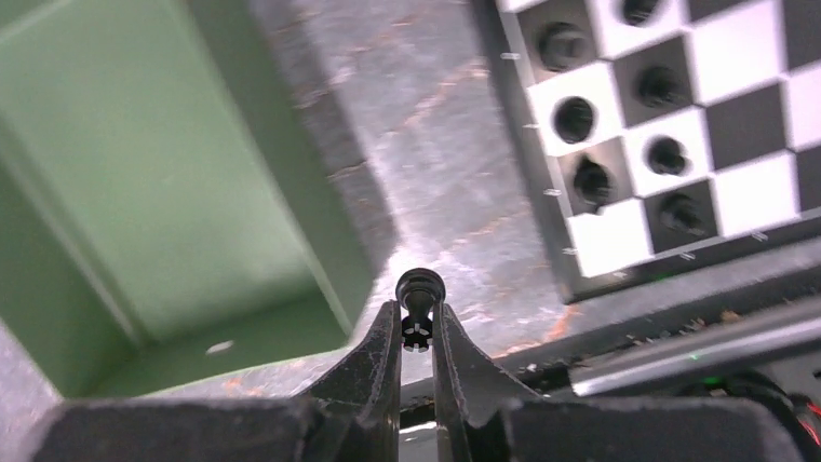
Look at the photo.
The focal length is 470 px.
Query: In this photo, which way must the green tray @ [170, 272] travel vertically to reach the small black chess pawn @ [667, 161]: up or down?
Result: Up
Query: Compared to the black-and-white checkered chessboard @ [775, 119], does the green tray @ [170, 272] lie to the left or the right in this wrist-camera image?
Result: Left
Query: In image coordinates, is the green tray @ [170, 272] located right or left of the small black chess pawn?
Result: Left
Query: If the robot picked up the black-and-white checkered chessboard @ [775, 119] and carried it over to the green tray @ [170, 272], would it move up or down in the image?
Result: Down
